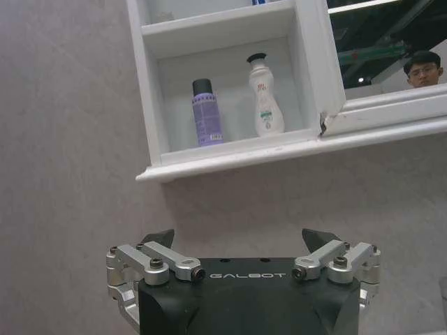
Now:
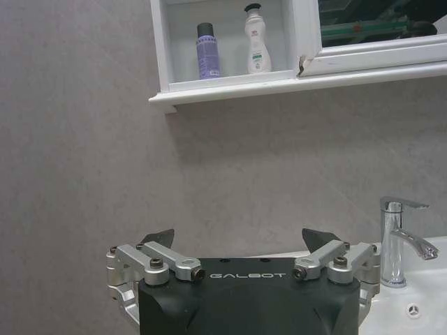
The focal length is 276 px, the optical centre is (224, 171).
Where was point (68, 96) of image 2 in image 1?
[48, 168]
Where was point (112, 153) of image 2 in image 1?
[98, 232]
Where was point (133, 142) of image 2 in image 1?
[123, 219]
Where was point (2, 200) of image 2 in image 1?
out of view
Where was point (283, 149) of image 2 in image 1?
[304, 217]
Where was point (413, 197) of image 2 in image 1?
out of view
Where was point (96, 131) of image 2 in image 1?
[80, 207]
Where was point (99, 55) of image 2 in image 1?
[83, 120]
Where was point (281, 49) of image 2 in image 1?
[293, 100]
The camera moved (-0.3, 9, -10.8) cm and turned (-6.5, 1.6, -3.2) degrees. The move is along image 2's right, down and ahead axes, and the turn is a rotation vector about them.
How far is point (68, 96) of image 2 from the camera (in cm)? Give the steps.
Match in image 1: (48, 168)
Lens distortion: small
With the camera's turn undone = (48, 168) rotated by (6.5, -1.6, 3.2) degrees = (36, 126)
Shift in x = 36 - 68 = -32 px
Pixels from centre = 36 - 224 = -188 px
Depth = (focal length × move right - pixels from centre × move ahead) / shift = (276 × (-0.3) - (-188) × (-10.8)) / (-32) = (-82.8 - 2030.4) / (-32) = -2113.2 / (-32) = 66.0 cm
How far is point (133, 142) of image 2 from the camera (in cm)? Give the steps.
Match in image 1: (123, 219)
Lens distortion: small
With the camera's turn undone = (123, 219) rotated by (6.5, -1.6, 3.2) degrees = (114, 182)
Shift in y = 182 - 142 = 40 px
Pixels from centre = 182 - 171 = 11 px
Depth = (focal length × move down - pixels from centre × move ahead) / shift = (276 × 9 - 11 × (-10.8)) / 40 = (2484 - (-118.8)) / 40 = 2602.8 / 40 = 65.1 cm
